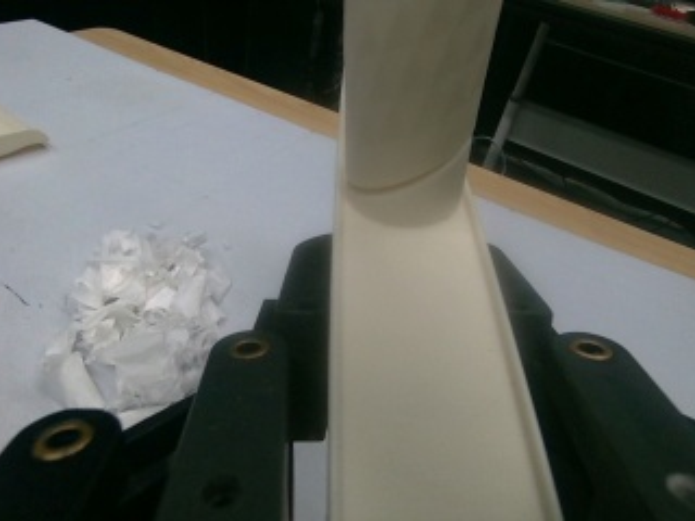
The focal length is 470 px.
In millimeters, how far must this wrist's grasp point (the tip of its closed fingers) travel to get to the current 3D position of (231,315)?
171

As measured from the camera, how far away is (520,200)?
17.56 inches

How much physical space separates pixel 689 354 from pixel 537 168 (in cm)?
149.7

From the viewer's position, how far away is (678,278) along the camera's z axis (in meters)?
0.36

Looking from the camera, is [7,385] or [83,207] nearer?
[7,385]

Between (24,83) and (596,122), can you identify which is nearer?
(24,83)

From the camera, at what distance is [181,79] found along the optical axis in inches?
21.17

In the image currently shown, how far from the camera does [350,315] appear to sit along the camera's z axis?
0.264 feet

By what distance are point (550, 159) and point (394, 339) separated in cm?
171.2

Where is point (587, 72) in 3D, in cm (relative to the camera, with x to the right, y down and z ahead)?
(71.2, -55.7, 137.8)

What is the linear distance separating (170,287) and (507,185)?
1.117ft

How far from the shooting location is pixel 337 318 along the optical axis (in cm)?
8.0

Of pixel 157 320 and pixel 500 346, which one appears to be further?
pixel 157 320

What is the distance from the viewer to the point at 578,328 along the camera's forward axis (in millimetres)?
301

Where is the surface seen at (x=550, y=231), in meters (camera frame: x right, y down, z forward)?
(0.168, -0.024, 0.386)

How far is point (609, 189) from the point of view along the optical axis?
63.11 inches

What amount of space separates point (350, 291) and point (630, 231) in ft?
1.46

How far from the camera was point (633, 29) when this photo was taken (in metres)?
0.90

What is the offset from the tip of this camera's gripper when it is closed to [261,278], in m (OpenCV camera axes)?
(-0.063, 0.005, 0.178)

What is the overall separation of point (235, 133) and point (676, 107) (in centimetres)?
139.9

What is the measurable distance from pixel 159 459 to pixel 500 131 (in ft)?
5.49

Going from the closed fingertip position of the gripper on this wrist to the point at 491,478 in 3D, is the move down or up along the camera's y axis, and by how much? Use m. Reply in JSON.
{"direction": "down", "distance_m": 0.022}

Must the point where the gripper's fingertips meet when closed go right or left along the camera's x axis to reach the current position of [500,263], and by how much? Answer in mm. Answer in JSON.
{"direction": "right", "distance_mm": 20}

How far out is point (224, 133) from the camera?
0.42m

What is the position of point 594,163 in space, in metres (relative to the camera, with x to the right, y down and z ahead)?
(0.801, -0.314, 1.511)

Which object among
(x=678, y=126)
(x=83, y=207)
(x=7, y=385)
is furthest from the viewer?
(x=678, y=126)

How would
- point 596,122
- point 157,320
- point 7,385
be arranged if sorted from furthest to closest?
point 596,122
point 157,320
point 7,385
